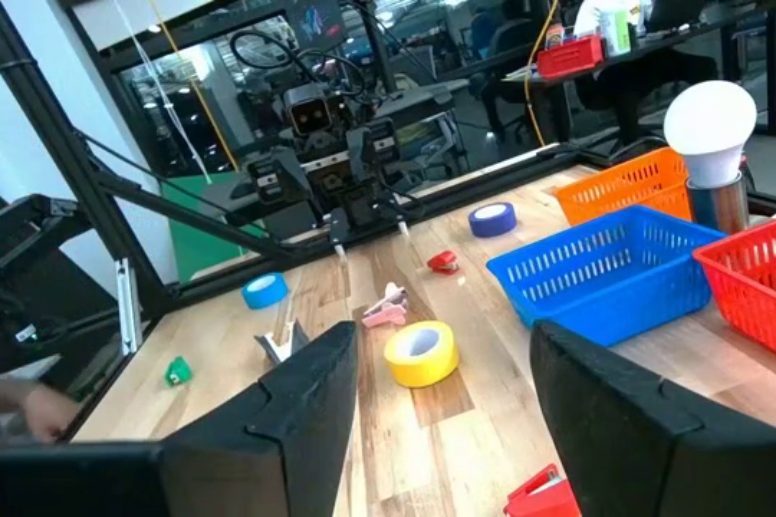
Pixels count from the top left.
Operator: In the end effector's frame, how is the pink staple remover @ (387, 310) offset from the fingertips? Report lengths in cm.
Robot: It's 3.1 cm left, 16.4 cm down and 33.6 cm forward.
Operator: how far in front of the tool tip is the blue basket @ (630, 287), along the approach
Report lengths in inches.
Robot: 7.8 in more.
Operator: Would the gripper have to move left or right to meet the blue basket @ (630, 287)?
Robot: Right for the blue basket @ (630, 287).
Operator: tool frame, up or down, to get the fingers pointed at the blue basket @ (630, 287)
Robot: In the end effector's frame, pointing straight at the blue basket @ (630, 287) requires the gripper to move down.
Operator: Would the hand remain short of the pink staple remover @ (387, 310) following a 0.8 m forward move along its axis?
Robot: no
